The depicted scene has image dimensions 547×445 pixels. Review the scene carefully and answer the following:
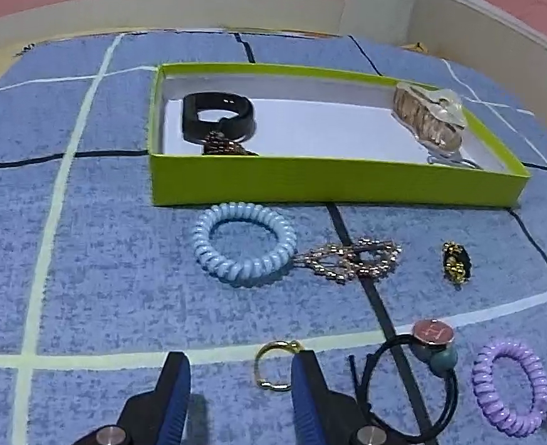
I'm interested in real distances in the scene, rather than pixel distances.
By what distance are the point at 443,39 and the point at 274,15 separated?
639mm

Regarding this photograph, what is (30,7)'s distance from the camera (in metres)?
1.060

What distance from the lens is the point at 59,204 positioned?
0.656ft

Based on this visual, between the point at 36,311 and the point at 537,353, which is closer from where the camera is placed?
the point at 36,311

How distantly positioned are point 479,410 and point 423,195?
0.466ft

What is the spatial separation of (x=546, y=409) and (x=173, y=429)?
17.6cm

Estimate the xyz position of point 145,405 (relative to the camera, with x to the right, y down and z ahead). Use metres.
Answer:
(-0.031, 0.045, 0.083)

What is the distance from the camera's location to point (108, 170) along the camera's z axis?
0.228 m

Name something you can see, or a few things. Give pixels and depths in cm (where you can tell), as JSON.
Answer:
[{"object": "lime-green tray", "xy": [333, 192], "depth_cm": 22.5}, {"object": "black band", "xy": [220, 117]}, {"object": "gold ring", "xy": [274, 374]}, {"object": "rhinestone clip", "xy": [354, 261], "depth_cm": 19.7}, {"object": "purple spiral tie", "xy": [511, 387]}, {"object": "black-gold brooch", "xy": [456, 263], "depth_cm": 19.8}]

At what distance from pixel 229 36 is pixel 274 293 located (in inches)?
15.87

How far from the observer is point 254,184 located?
210 mm

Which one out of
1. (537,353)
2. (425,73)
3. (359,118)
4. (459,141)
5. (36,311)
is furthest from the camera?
(425,73)

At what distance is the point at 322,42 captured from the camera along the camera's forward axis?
0.478 metres

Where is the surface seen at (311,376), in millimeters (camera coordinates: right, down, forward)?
(11, 42, 100)

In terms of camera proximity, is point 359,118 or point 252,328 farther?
point 359,118

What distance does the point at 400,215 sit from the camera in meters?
0.234

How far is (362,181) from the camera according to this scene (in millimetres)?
223

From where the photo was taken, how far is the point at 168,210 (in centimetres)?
20.8
